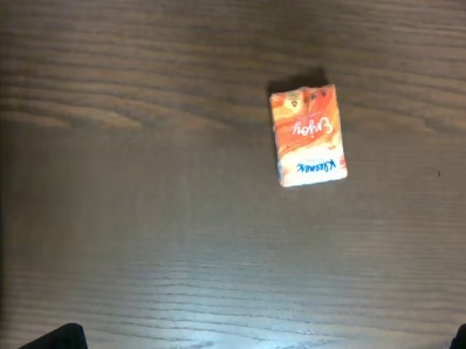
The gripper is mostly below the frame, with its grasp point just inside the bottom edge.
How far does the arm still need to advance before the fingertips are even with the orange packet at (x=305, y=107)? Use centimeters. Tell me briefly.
23.0 cm from the fingertips.
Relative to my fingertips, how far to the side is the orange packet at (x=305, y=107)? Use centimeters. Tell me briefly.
Something like 2.9 cm to the right.
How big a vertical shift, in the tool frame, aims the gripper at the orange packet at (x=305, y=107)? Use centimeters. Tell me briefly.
A correction of 1.5 cm up.
